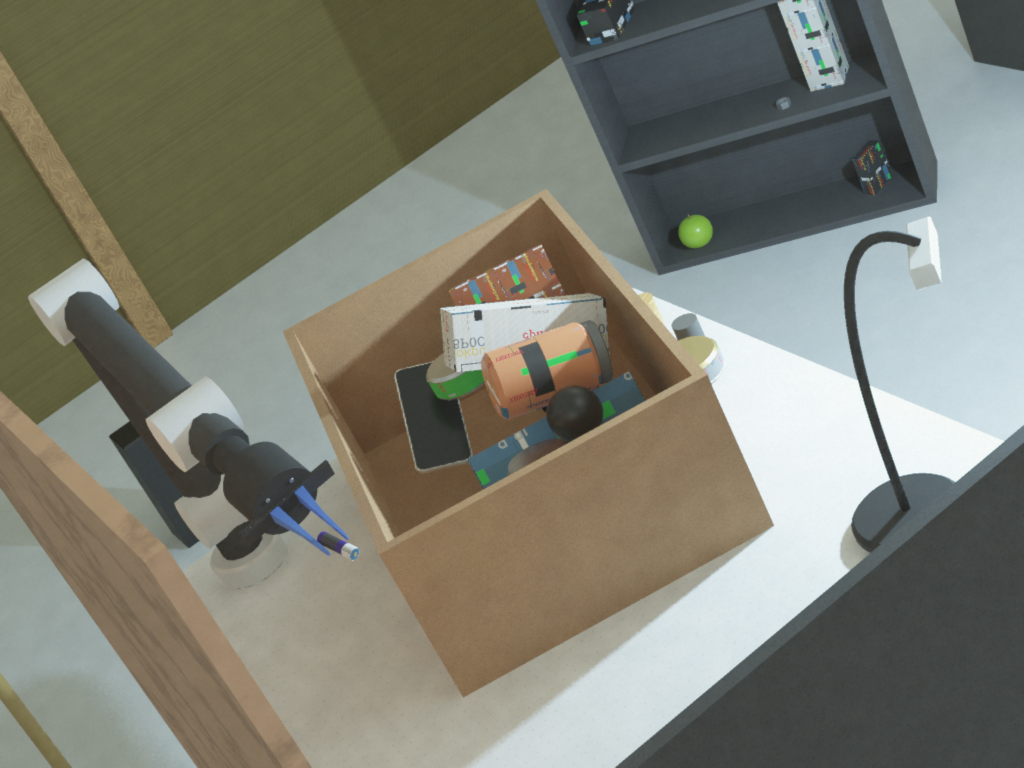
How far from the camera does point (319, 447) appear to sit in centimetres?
426.0

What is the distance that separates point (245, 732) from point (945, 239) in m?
2.532

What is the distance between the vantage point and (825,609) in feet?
6.164

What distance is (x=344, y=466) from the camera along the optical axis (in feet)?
7.385

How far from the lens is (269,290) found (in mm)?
5007

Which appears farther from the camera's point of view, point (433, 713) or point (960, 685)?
point (433, 713)

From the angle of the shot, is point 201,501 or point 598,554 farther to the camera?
point 201,501

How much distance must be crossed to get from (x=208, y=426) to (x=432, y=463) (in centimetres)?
36.6

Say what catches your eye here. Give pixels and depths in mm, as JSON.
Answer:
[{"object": "ball", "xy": [574, 412], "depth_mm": 2231}, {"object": "phone", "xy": [431, 422], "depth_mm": 2493}]

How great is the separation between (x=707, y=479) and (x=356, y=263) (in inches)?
112.89

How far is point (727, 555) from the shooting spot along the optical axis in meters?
2.196

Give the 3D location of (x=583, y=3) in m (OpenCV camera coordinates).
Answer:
(0.149, -0.796, 4.085)

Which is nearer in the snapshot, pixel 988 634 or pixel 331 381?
pixel 988 634

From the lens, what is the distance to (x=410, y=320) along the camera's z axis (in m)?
2.626

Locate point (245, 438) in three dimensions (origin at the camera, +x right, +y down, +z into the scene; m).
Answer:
(-0.301, 0.062, 2.208)

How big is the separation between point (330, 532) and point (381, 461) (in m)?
0.138

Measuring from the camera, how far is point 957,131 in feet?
13.859

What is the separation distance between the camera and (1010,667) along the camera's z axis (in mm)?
2040
